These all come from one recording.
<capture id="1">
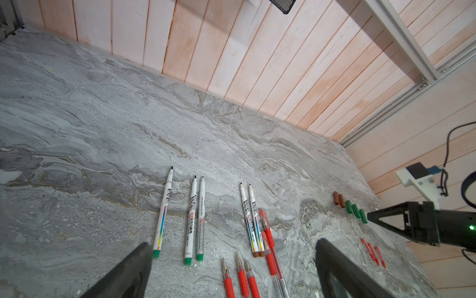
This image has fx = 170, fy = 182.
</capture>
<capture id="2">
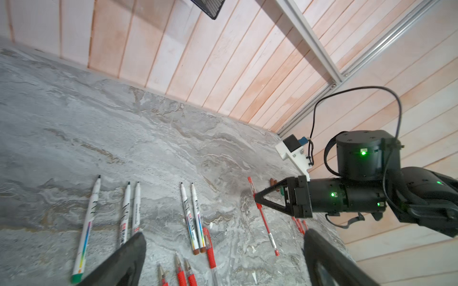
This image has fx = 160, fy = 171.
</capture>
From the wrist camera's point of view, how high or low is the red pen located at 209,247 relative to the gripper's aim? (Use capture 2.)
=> down 203 mm
